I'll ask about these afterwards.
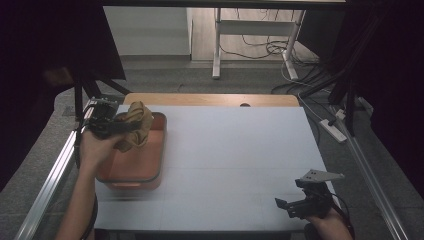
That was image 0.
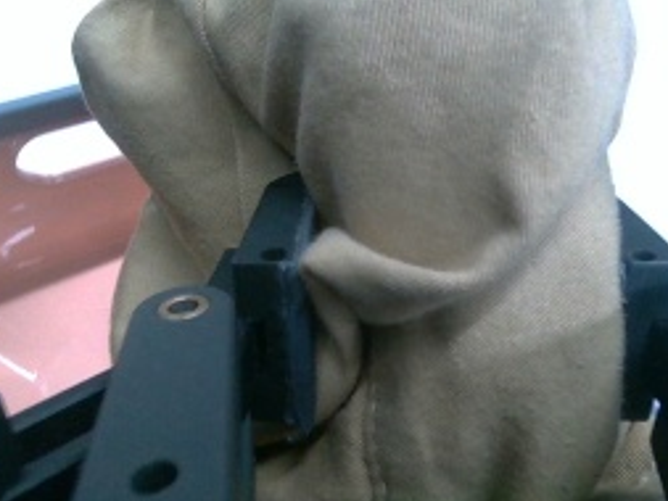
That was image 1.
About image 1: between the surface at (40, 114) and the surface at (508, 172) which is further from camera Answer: the surface at (40, 114)
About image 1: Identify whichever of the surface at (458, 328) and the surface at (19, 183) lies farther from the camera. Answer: the surface at (19, 183)
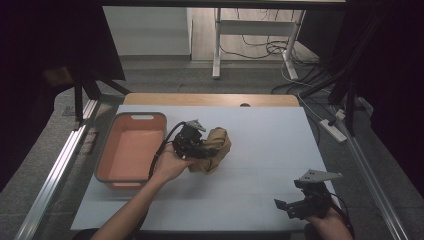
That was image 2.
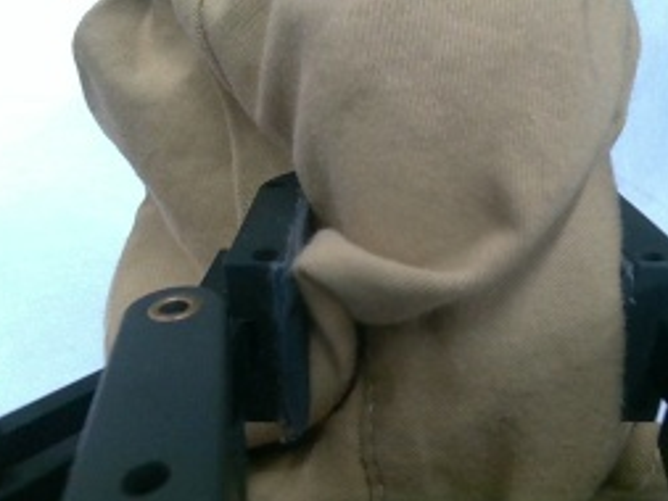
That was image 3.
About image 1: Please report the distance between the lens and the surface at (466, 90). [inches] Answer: 3.0 in
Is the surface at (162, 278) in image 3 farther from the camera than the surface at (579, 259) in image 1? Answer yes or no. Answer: yes
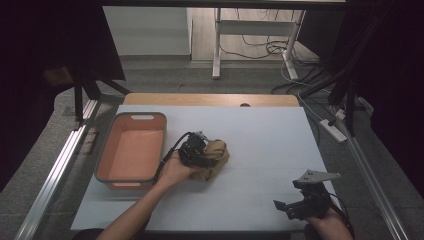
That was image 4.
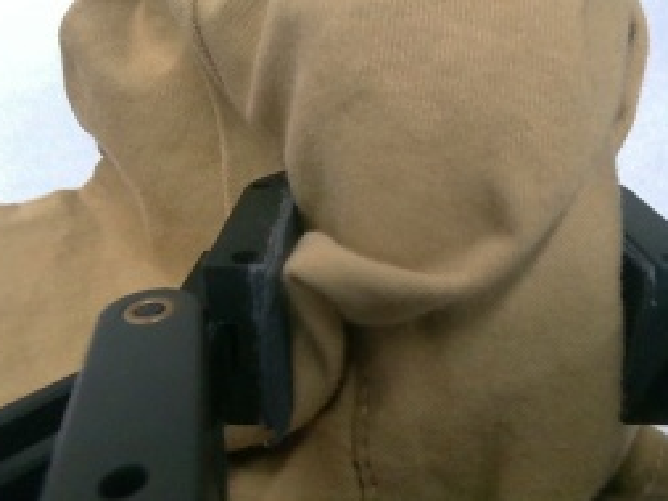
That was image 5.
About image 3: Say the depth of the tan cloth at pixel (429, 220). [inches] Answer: 3.2 in
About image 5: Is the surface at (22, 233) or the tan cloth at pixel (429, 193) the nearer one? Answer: the tan cloth at pixel (429, 193)
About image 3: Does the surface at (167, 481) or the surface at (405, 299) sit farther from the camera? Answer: the surface at (405, 299)
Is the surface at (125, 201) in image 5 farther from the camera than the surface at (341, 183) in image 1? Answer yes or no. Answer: yes
